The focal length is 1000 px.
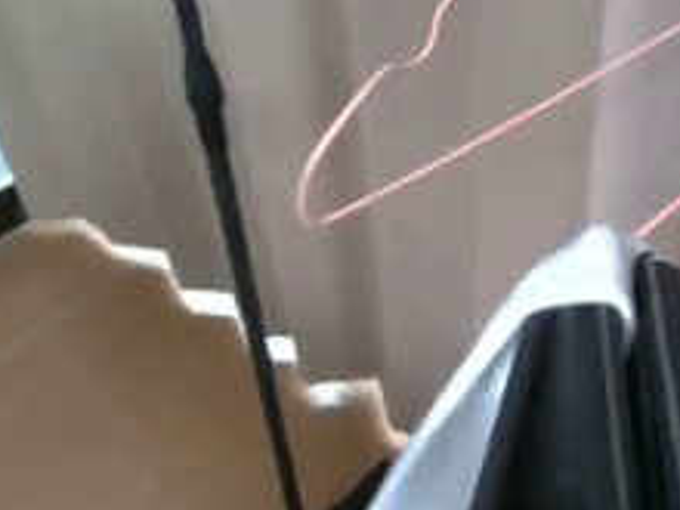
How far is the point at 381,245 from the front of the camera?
1362 millimetres

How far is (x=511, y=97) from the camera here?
1.02 m

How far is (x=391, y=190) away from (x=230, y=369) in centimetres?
68.7

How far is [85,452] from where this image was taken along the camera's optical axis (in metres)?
1.74

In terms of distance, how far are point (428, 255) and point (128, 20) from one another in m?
0.56

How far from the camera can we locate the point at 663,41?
0.81 metres

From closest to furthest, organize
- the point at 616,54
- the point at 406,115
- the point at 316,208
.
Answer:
1. the point at 616,54
2. the point at 406,115
3. the point at 316,208

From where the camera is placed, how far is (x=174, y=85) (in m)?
1.55

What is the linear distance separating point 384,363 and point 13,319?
785 mm

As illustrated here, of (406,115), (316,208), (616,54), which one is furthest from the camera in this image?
(316,208)

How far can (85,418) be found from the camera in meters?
1.80

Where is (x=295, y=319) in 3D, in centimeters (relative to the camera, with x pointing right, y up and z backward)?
(-6.6, -10.7, -167.0)

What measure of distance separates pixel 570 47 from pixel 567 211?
0.646 ft

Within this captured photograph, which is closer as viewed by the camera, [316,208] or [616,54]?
[616,54]

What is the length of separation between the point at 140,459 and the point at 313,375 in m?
0.31

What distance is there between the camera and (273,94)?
4.508ft

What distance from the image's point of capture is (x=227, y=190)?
1082 millimetres

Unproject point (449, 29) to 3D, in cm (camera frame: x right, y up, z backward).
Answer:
(11.7, 23.3, -106.1)

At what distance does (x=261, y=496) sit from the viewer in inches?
64.40

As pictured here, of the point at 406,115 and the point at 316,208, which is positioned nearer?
the point at 406,115

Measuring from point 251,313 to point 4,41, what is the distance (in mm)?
856

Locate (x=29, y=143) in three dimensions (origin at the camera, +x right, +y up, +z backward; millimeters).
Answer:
(-546, 196, -1991)
